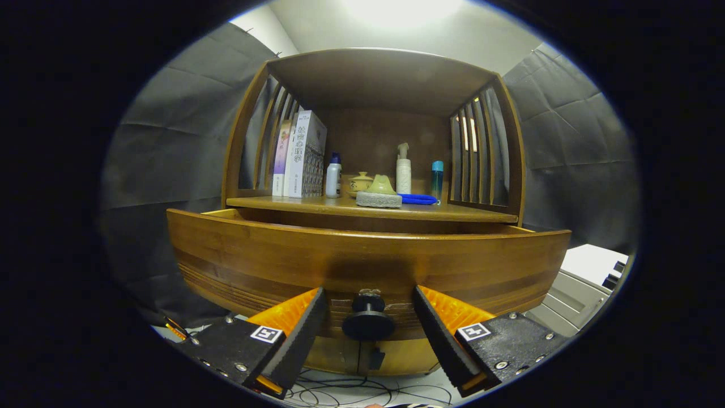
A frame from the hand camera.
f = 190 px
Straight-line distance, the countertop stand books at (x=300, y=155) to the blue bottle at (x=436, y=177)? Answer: 37.9 centimeters.
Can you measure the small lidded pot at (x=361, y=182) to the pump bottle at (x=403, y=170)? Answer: 13.5 centimeters.
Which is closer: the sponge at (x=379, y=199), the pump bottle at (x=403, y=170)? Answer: The sponge.
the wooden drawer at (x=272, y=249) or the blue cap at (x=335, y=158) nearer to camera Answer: The wooden drawer.
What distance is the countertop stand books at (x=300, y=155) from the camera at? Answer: 39.4 centimeters.
